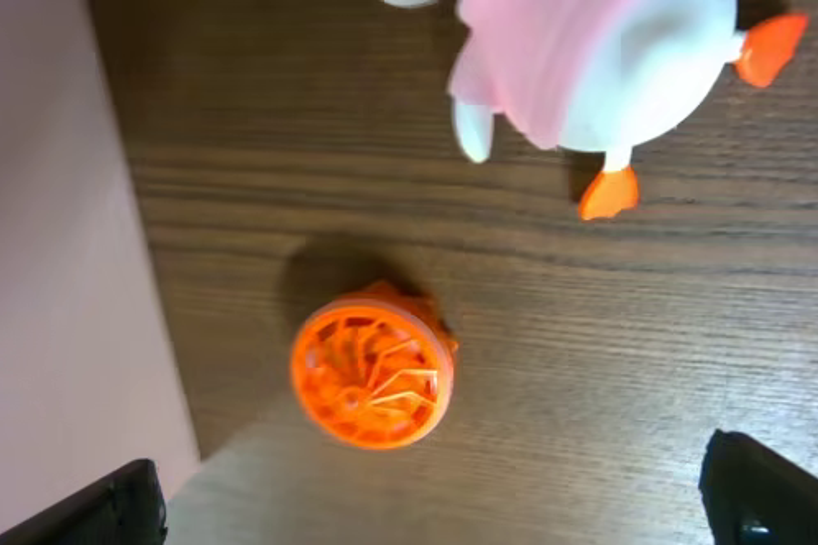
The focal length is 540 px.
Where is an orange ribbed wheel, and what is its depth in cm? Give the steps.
Location: (372, 360)
Edge pixels: (331, 304), (421, 437)
Size in the image = sqrt((421 - 331)**2 + (437 - 304)**2) = 161 px
True size ~ 5.1 cm
Depth = focal length * true size / size in the image = 540 * 5.1 / 161 = 17.1 cm
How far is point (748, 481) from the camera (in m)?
0.081
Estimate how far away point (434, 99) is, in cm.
15.7
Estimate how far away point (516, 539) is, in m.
0.204
